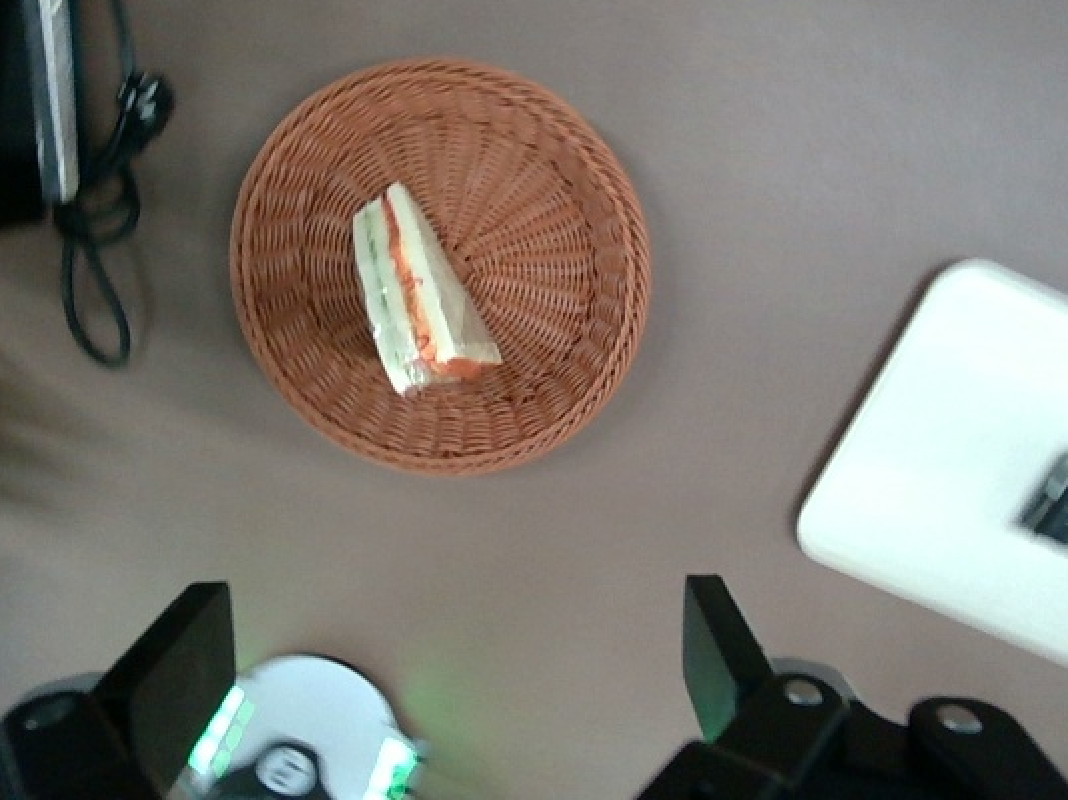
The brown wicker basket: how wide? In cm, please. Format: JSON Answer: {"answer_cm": 29.1}
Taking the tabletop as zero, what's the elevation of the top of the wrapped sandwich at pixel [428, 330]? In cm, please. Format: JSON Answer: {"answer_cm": 12.9}
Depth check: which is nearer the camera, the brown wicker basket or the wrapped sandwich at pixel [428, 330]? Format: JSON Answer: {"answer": "wrapped sandwich"}
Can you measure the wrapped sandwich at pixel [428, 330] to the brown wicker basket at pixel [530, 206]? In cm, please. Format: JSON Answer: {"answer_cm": 13.2}
